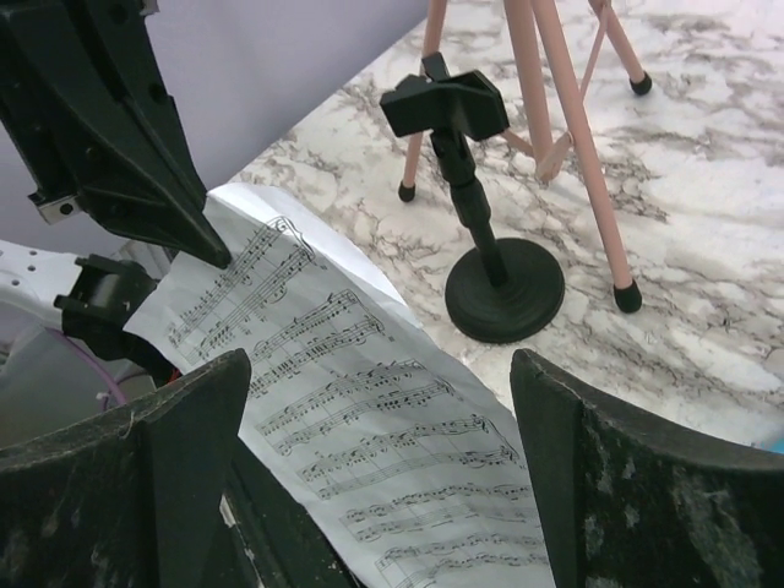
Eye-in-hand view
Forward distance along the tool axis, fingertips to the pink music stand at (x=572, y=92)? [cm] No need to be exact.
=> ~23 centimetres
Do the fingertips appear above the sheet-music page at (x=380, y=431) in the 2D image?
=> Yes
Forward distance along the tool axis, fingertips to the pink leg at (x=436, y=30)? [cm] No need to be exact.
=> ~32 centimetres
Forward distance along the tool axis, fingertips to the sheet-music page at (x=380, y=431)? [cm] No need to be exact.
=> ~2 centimetres
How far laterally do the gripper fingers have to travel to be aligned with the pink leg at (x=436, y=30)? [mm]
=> Right 40 millimetres
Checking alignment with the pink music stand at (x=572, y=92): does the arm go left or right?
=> Right
